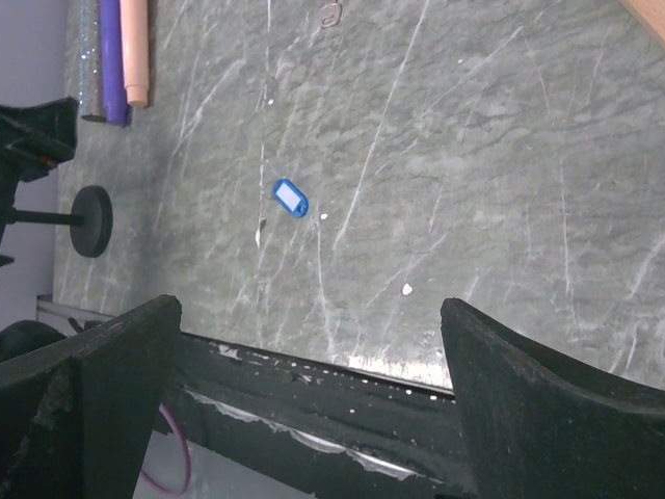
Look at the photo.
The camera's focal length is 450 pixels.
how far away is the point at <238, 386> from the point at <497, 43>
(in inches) 15.7in.
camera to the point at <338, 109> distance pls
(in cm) 41.4cm.
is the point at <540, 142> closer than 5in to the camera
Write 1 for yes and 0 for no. 0
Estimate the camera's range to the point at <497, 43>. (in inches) 13.0in.
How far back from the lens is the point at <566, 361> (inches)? 3.6in.
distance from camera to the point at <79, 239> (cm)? 68.2cm.
